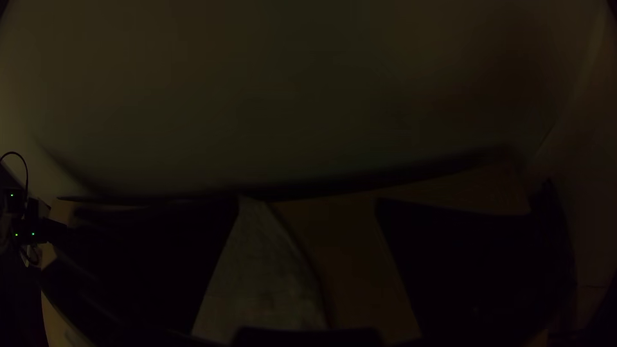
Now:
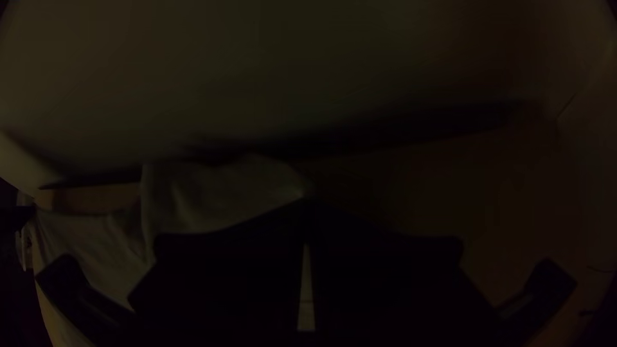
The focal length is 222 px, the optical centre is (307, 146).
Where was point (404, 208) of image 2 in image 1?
[356, 231]
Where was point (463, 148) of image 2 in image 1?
[407, 192]
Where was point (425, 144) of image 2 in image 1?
[376, 189]
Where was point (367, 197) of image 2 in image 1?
[332, 223]
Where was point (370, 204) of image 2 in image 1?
[333, 227]
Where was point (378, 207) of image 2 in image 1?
[339, 230]
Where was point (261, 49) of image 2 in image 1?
[268, 135]
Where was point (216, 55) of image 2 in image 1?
[242, 136]
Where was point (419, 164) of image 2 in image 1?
[370, 203]
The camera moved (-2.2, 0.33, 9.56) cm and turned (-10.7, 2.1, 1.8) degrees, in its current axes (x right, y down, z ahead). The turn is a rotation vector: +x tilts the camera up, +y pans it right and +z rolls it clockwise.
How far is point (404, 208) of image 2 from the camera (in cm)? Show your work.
Match in image 1: (356, 231)
Lens distortion: too large to triangulate
Depth by eye ≈ 14.3 cm
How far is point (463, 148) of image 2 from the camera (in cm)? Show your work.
Match in image 1: (407, 192)
Lens distortion: too large to triangulate
Depth by eye ≈ 15.5 cm
